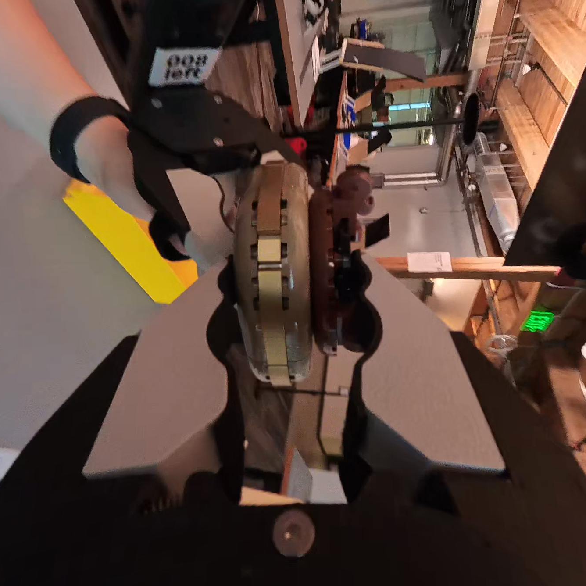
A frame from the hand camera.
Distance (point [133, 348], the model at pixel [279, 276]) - 2.0 inches
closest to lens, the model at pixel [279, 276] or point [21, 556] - point [21, 556]
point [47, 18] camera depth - 18.1 inches
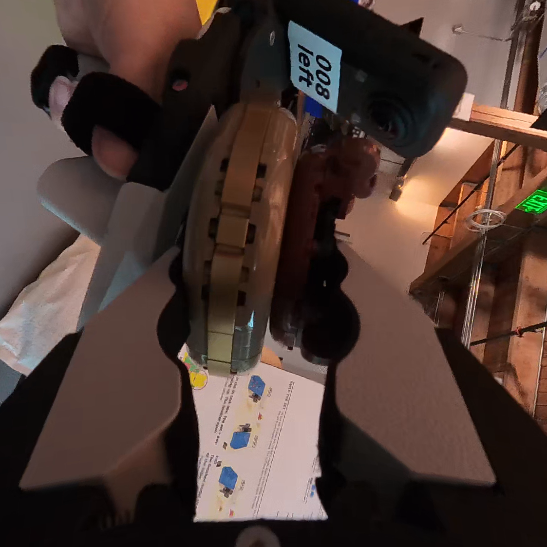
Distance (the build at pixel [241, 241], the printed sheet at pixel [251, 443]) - 21.1 inches
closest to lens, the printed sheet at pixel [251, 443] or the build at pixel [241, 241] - the build
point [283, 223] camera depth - 4.7 inches
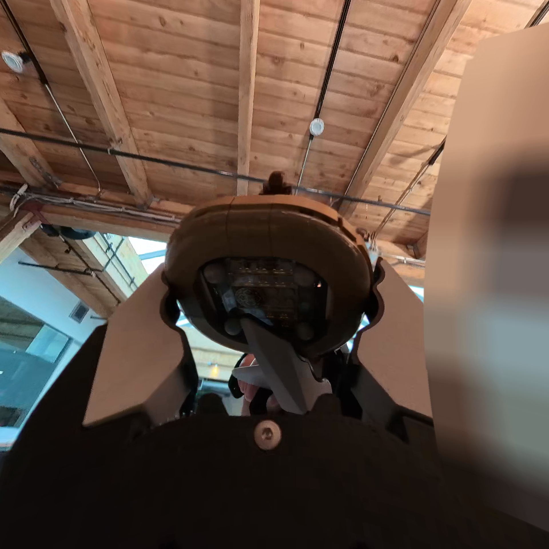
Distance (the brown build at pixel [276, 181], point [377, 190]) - 117.3 inches
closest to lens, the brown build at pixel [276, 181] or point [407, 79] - the brown build at pixel [276, 181]
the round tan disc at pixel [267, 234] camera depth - 3.4 inches
